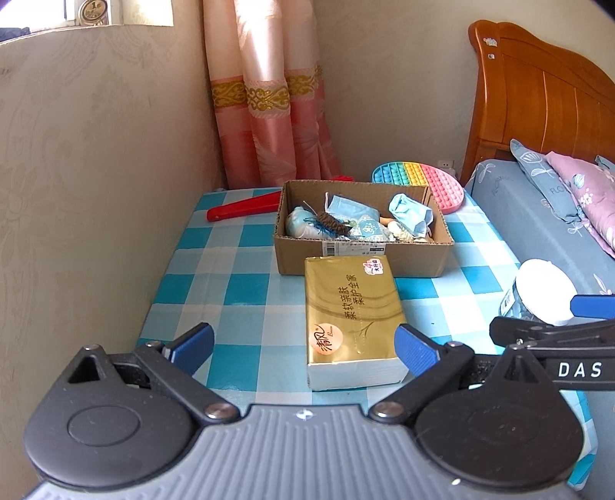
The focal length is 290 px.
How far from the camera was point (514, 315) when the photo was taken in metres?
0.276

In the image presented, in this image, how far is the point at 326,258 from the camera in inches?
12.49

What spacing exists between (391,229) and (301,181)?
0.153 metres

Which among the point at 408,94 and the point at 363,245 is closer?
the point at 363,245

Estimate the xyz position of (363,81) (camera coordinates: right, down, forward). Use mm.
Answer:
(240, -709, 972)

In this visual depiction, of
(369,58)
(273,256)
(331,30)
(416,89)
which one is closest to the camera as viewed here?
(273,256)

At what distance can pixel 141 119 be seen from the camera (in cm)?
31.3

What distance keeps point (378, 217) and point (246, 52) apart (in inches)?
15.86

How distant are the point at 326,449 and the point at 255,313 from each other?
0.299 m

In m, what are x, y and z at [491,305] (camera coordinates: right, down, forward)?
(0.252, 0.063, 0.322)

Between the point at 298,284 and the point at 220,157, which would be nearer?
the point at 298,284

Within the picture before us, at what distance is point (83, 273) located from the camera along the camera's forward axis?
0.223m

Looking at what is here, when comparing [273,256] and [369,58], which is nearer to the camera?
[273,256]

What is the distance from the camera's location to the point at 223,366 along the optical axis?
0.288m

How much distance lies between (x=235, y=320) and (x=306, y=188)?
225 mm

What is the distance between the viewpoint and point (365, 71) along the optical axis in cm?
94.3

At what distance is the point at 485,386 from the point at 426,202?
396mm

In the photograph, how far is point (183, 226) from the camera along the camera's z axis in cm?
47.4

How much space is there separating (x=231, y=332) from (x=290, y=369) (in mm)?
86

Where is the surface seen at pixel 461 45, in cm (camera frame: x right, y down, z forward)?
(65.7, -88.7, 80.8)

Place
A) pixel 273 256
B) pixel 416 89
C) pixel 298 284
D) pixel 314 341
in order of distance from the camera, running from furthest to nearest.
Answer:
pixel 416 89
pixel 273 256
pixel 298 284
pixel 314 341

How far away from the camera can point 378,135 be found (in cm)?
112.7

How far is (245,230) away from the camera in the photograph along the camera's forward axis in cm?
46.5
